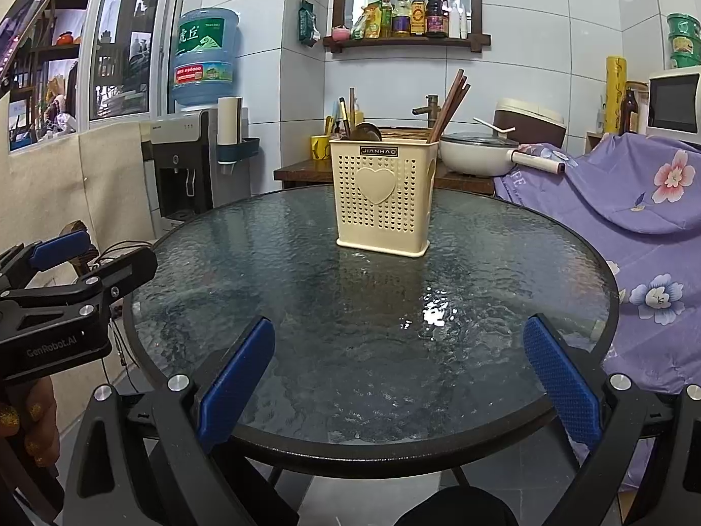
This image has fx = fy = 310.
Q1. Pick the farther one: the white pan located at (475, 154) or the cream perforated utensil holder located at (382, 181). Tell me briefly.
A1. The white pan is the farther one.

Q2. Could you tell me the width of the cream perforated utensil holder located at (382, 181)? Tell me briefly.
A2. It's about 14 centimeters across.

